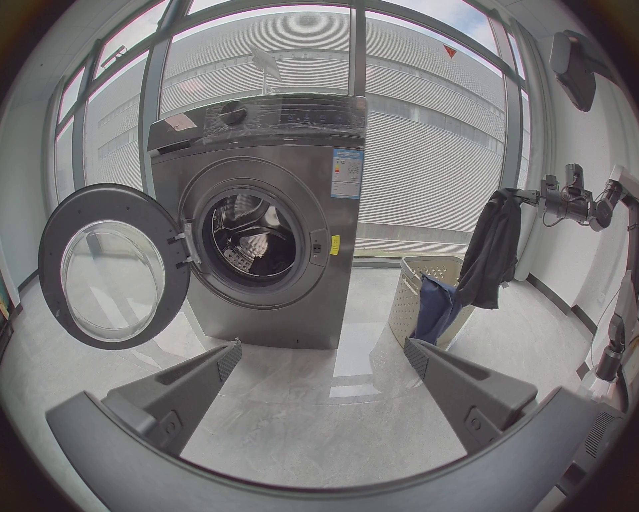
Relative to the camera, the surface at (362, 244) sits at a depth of 132.5 centimetres.
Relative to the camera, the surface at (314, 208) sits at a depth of 40.8 centimetres.
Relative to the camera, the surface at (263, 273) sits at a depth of 60.7 centimetres.
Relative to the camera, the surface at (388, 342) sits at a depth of 70.2 centimetres.
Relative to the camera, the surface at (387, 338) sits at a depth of 72.8 centimetres.
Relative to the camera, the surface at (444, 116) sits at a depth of 86.5 centimetres.
